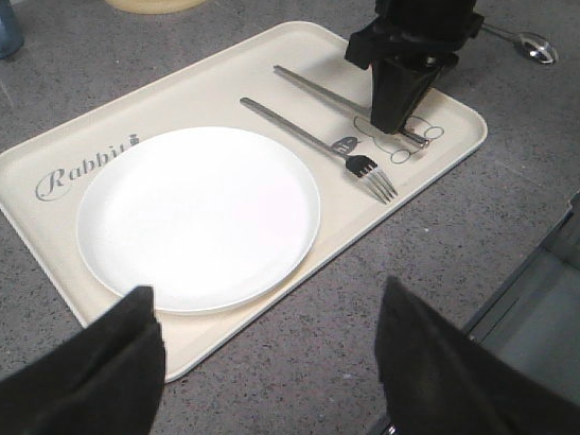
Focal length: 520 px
Depth of the surface at (548, 376) from the viewer? Answer: Its depth is about 115.6 centimeters.
Determine whether the surface at (296, 150) is positioned at a distance of less than 70 centimeters from the camera. (yes/no) Answer: Yes.
From where this photo was taken, how far away is the surface at (181, 404)? Answer: It's 31.8 centimeters away.
Based on this photo, what's the distance between the surface at (226, 85) and the surface at (424, 365)? Answer: The distance is about 46.6 centimeters.
Which has the larger distance to the camera, the surface at (226, 85) or the surface at (424, 365)? Answer: The surface at (226, 85) sits farther back.
In this picture, how far from the camera is the surface at (53, 381)? Answer: Looks like 7.4 centimeters.
Give me the range from the camera to the surface at (551, 166). Answer: The depth is 45.0 centimeters.
Could you tell me how far apart the surface at (548, 376) and the surface at (296, 150) really are? Answer: They're about 97.3 centimeters apart.
